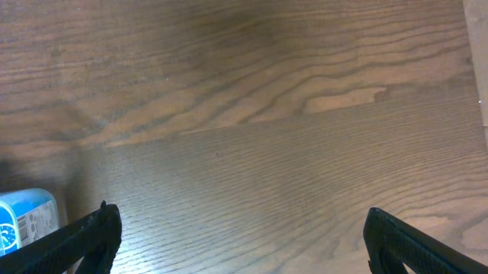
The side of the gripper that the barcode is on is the left.
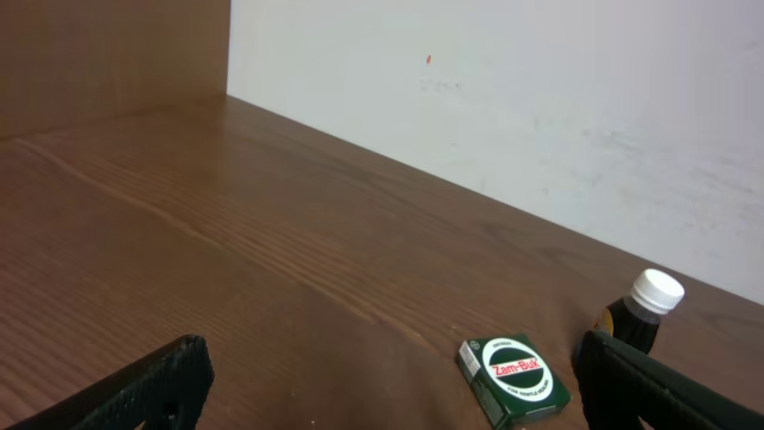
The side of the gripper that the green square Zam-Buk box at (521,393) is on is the right.
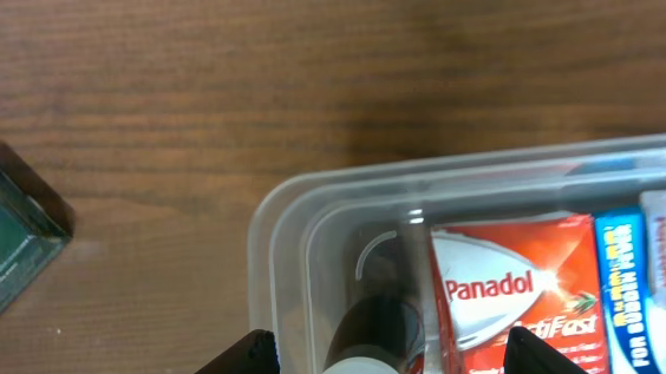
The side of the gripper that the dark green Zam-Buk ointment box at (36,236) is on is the left.
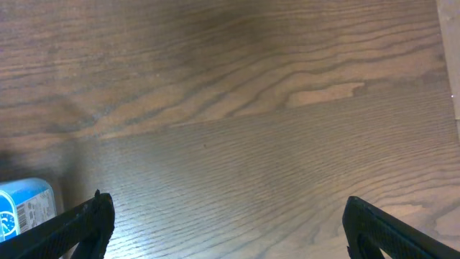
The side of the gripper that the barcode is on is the left.
